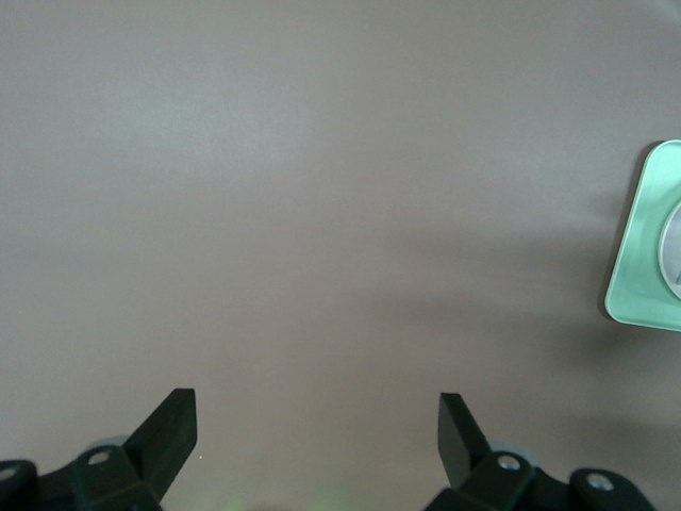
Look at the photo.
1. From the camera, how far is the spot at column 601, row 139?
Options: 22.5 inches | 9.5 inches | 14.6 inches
22.5 inches
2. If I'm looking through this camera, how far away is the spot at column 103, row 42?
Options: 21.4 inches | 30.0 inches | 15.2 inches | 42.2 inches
21.4 inches
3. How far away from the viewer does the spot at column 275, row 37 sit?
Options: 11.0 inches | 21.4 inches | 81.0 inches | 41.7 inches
21.4 inches
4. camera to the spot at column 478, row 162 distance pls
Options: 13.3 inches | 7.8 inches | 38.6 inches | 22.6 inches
22.6 inches
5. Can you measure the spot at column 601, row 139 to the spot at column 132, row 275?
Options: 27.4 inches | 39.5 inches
27.4 inches
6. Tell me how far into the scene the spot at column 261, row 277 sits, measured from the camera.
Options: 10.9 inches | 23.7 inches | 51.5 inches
23.7 inches
